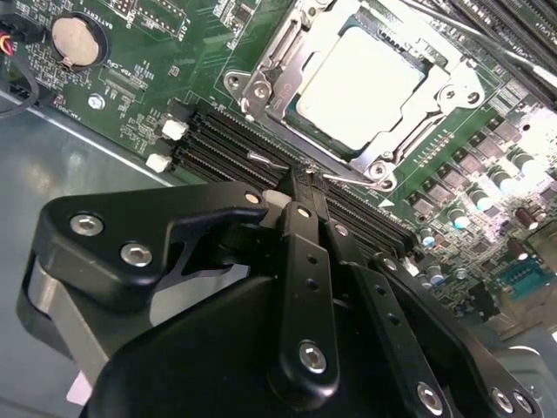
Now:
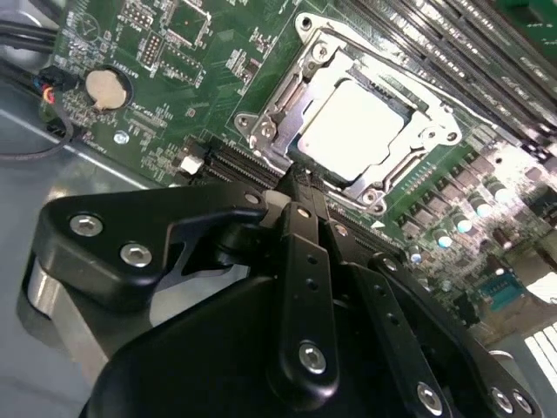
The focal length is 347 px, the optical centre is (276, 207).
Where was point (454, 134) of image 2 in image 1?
[476, 95]
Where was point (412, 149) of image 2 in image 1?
[427, 113]
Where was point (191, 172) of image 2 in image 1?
[175, 139]
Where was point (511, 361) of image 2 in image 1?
[535, 356]
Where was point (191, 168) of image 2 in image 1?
[175, 134]
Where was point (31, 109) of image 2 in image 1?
out of view
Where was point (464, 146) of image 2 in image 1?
[486, 110]
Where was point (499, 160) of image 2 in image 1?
[526, 127]
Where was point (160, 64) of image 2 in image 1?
[137, 11]
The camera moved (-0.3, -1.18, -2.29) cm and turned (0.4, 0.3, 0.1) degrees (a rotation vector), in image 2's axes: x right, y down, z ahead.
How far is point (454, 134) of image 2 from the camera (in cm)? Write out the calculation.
In image 1: (476, 95)
Lens distortion: small
With the camera's turn undone = (476, 95) rotated by (-0.4, -0.3, -0.1) degrees = (473, 98)
Shift in y = 98 − 134 = -36 px
Pixels from centre = 98 − 207 = -109 px
Depth = (focal length × move down − pixels from centre × move ahead) / shift = (347 × (-1.18) − (-109) × (-2.29)) / (-36) = (-409.46 − 249.61) / (-36) = -659.07 / (-36) = 18.3 cm
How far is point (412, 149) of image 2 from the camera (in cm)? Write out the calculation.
In image 1: (427, 113)
Lens distortion: small
With the camera's turn undone = (427, 113) rotated by (-0.4, -0.3, -0.1) degrees = (424, 116)
Shift in y = 116 − 149 = -33 px
Pixels from centre = 116 − 207 = -91 px
Depth = (focal length × move down − pixels from centre × move ahead) / shift = (347 × (-1.18) − (-91) × (-2.29)) / (-33) = (-409.46 − 208.39) / (-33) = -617.85 / (-33) = 18.7 cm
